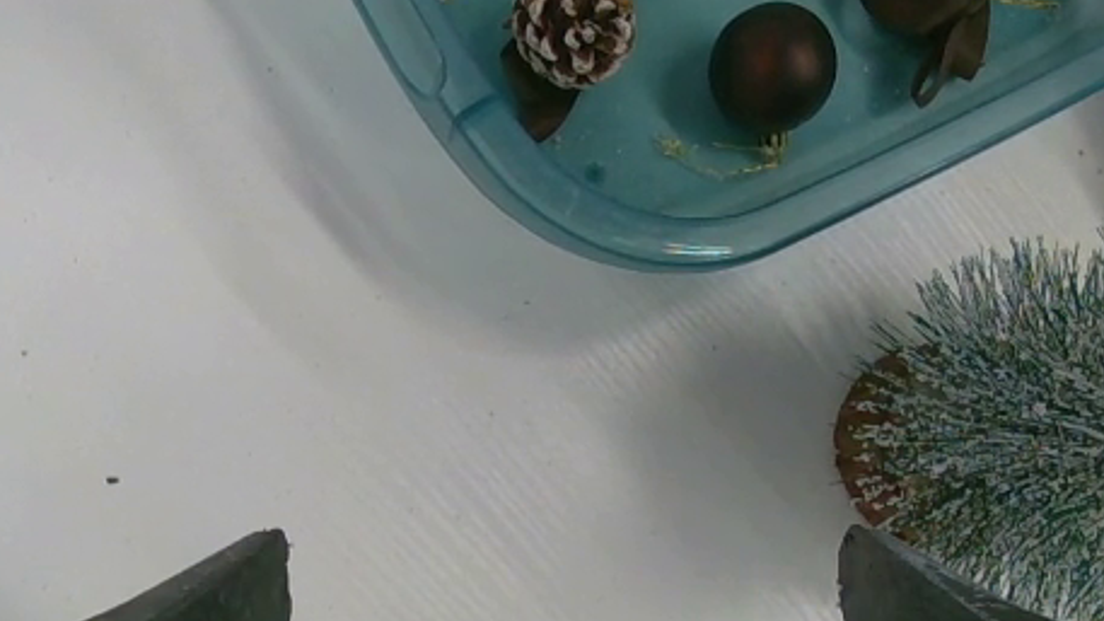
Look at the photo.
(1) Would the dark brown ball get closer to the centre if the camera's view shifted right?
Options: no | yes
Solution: yes
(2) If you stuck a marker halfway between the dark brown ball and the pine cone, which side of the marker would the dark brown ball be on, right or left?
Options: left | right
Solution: right
